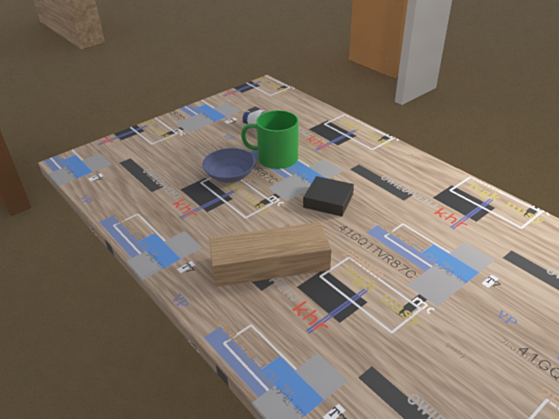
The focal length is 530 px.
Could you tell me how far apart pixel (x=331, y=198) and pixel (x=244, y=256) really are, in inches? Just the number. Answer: 9
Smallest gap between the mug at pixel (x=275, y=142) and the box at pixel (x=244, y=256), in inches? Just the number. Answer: 10
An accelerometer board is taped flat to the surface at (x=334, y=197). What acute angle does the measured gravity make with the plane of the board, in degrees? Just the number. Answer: 90
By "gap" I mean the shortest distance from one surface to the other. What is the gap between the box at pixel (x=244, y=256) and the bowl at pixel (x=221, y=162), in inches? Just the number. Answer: 8
